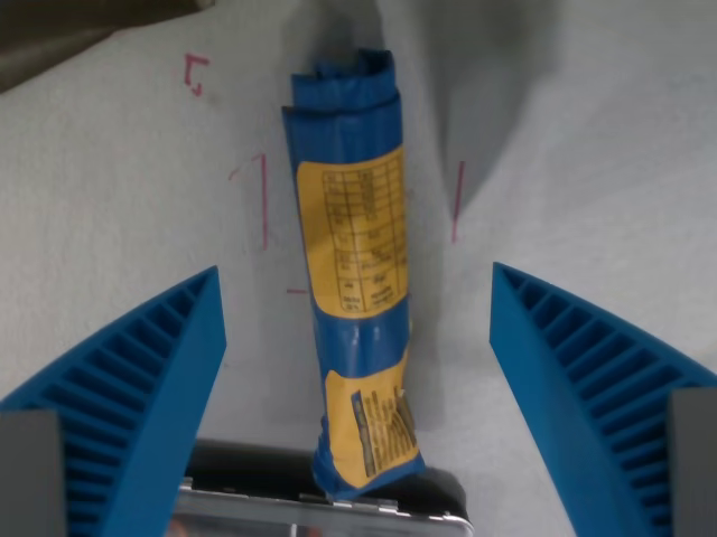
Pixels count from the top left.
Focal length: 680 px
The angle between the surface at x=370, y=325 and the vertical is 76°.
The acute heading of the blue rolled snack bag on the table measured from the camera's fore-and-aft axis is 5°.
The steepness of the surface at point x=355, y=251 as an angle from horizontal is 8°.
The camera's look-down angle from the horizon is 66°.
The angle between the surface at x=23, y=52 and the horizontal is 24°.
